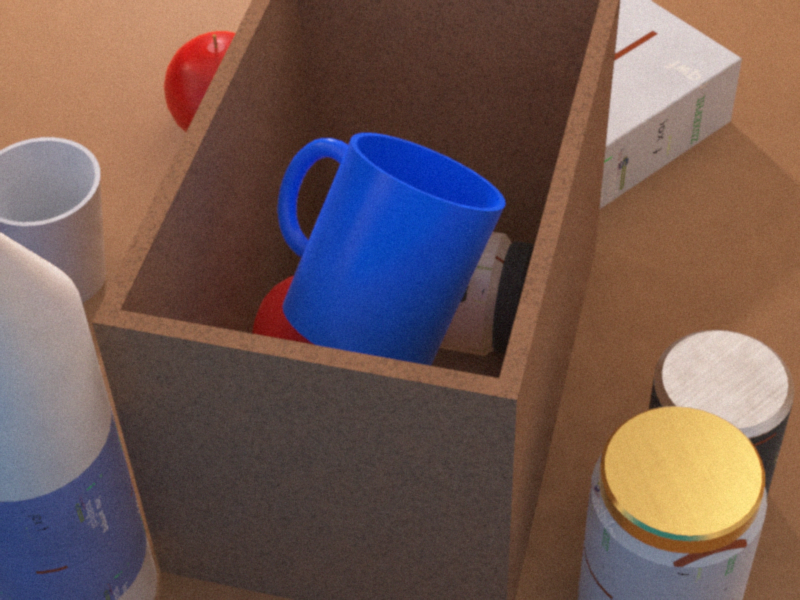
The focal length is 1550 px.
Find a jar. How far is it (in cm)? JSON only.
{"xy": [673, 510], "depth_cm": 74.4}
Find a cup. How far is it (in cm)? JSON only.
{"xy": [49, 193], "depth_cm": 101.6}
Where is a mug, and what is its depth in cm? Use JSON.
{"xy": [385, 246], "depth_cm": 75.0}
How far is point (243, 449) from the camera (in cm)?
76.6
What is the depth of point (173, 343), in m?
0.714
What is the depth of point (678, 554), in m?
0.746
